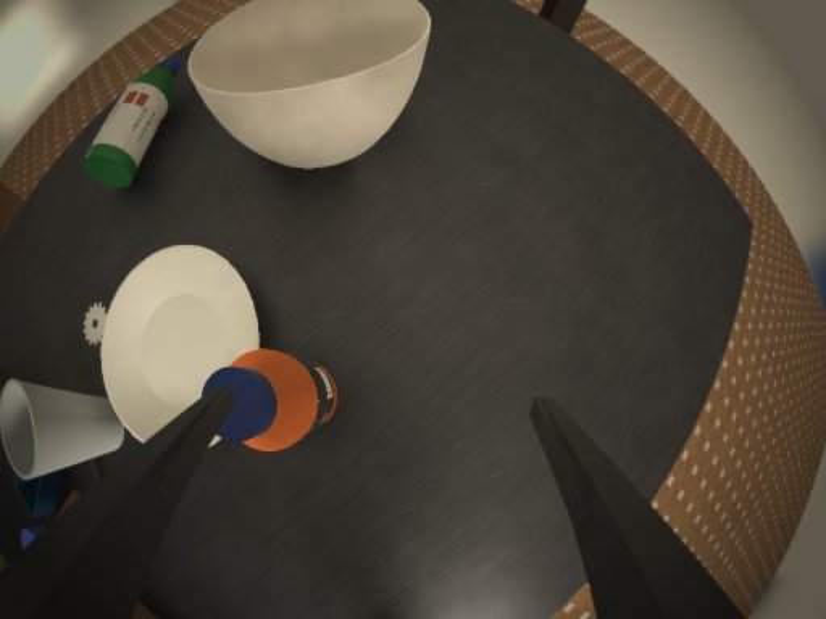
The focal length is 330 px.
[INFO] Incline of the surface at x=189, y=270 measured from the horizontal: 33°
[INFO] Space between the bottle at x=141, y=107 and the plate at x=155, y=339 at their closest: 11.8 centimetres
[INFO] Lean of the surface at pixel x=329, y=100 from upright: 2°
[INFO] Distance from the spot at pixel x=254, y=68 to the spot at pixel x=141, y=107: 13.5 centimetres
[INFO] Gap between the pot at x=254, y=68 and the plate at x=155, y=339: 8.7 centimetres
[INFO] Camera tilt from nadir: 14°
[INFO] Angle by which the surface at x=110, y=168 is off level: 90°
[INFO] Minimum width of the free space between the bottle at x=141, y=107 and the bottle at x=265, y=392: 26.6 centimetres
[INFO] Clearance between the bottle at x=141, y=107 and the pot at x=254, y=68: 11.0 centimetres
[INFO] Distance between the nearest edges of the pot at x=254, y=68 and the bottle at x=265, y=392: 14.3 centimetres
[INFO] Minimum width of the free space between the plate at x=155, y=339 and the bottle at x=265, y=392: 0.5 centimetres
